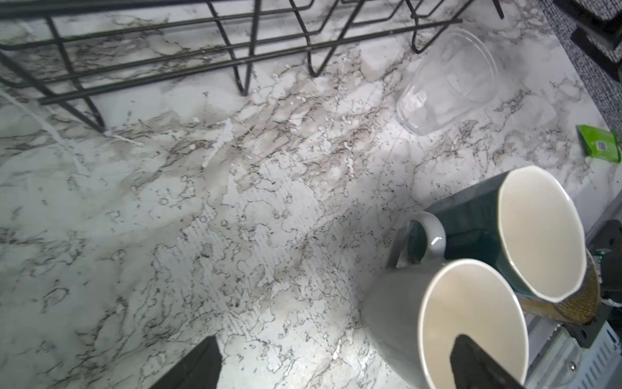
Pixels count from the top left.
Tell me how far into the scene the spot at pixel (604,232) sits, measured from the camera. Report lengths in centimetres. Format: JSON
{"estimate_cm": 32}
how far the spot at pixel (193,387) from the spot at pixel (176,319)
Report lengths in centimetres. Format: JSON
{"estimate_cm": 12}
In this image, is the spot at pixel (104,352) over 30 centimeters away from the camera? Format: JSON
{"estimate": false}
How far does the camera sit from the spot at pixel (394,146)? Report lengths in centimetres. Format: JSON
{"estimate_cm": 27}
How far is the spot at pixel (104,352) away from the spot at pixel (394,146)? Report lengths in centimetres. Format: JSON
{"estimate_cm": 29}
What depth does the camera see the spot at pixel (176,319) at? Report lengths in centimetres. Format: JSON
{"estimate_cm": 18}
